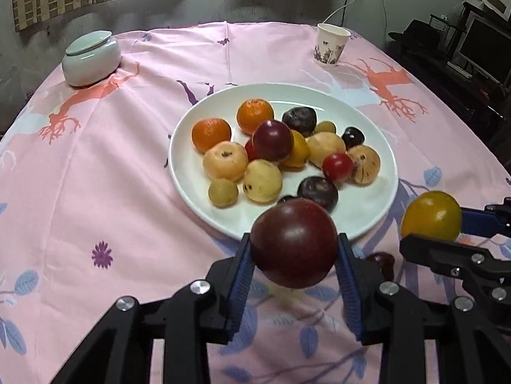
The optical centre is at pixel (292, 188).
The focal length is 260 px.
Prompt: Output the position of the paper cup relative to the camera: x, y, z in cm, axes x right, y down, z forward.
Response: (7.7, -26.1, 47.1)

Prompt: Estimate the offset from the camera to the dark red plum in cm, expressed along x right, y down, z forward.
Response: (0.0, 2.6, 9.8)

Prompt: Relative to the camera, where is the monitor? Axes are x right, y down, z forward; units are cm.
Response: (114.0, -69.4, 99.6)

